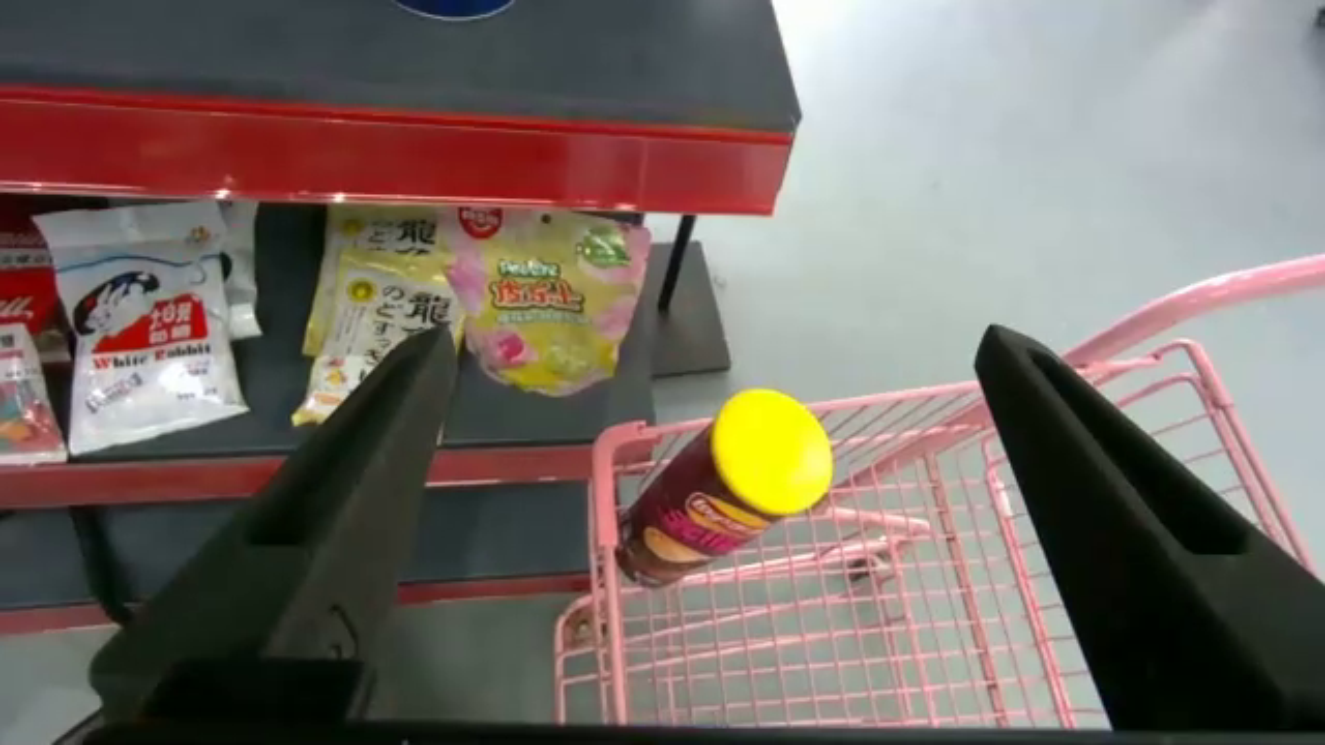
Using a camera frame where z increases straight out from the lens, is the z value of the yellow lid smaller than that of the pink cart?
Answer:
yes
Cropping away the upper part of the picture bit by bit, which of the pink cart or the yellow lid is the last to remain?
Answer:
the pink cart
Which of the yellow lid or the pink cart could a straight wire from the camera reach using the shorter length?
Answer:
the yellow lid
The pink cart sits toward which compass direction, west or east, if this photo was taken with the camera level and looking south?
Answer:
west
